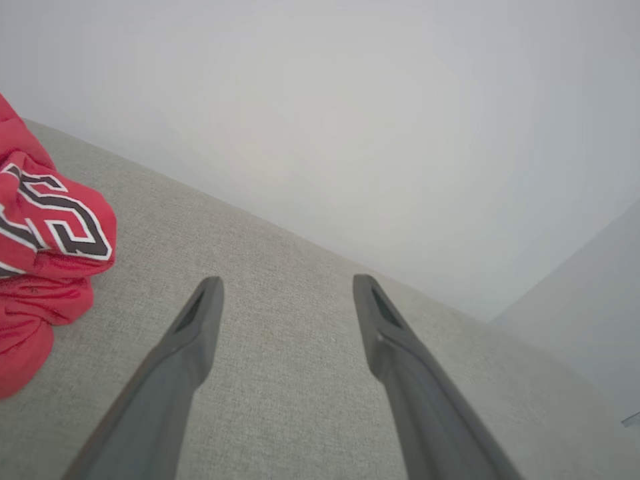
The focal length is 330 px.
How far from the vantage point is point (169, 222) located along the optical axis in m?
0.312

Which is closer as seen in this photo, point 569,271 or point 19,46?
point 19,46

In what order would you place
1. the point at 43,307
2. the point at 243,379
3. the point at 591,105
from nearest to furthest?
the point at 43,307, the point at 243,379, the point at 591,105

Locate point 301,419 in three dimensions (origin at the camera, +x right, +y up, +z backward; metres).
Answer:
(-0.014, -0.122, -0.225)

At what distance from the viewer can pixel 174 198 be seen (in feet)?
1.149

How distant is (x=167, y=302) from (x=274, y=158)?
352mm

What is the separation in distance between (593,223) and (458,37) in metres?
0.468

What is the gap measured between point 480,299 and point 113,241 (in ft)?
2.517

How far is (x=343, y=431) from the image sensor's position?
0.236 m

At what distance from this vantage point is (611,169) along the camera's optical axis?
1.969 ft

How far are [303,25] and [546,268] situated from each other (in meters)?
0.679

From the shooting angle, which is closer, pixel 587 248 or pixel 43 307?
pixel 43 307

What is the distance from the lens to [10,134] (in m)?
0.165

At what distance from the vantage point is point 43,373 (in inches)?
6.47

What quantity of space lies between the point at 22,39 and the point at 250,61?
0.328 metres

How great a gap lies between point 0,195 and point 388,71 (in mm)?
478

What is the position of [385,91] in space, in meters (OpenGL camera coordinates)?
(0.097, 0.222, -0.493)

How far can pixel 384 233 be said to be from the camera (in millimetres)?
640

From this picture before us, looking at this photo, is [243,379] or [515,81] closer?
[243,379]

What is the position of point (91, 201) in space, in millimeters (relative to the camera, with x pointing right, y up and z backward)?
(-134, 23, -179)

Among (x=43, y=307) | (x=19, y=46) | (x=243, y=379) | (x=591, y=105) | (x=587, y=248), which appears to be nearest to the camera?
(x=43, y=307)

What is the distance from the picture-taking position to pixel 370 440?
0.243 m

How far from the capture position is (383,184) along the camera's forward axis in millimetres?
581
